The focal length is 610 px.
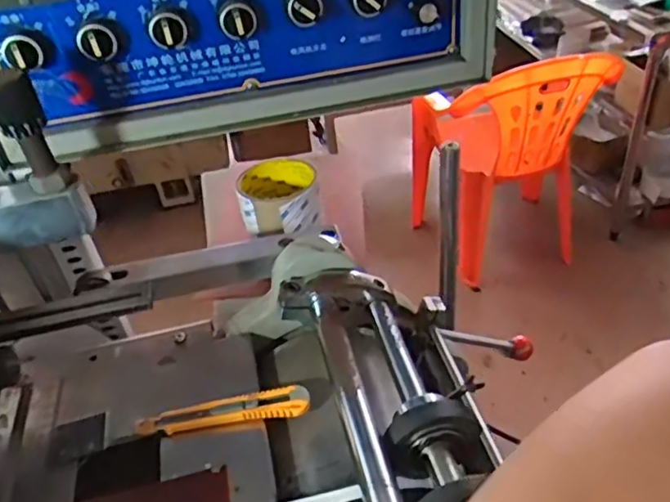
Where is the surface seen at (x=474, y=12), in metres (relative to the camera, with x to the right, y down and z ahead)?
(0.122, -0.207, 0.528)

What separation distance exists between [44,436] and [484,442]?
33.8 centimetres

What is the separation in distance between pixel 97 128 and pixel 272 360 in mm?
243

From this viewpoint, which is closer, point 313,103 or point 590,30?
point 313,103

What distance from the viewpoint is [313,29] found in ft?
1.69

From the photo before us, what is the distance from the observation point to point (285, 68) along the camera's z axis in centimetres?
53.2

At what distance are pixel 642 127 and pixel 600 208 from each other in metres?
0.30

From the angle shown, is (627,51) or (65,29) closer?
(65,29)

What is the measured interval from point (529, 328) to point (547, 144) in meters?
0.58

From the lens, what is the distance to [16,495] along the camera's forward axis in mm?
448

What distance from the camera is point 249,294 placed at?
23.80 inches

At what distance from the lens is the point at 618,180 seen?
214.9 centimetres

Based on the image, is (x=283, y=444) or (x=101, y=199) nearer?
(x=283, y=444)

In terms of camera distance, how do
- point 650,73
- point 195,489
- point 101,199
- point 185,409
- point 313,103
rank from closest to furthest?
point 195,489 < point 185,409 < point 313,103 < point 650,73 < point 101,199

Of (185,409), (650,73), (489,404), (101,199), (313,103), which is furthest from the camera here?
(101,199)

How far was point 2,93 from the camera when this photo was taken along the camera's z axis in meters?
0.42

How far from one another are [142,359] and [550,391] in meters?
1.31

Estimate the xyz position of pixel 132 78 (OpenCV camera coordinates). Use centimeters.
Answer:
(-16.5, -14.1, 50.9)

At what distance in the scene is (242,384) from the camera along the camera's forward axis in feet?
1.64

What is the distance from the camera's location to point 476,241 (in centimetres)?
192.1

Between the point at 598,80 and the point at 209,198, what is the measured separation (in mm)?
1254

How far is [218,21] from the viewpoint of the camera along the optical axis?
0.49 meters

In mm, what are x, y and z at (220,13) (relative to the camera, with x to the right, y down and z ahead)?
(-90, -187, 488)
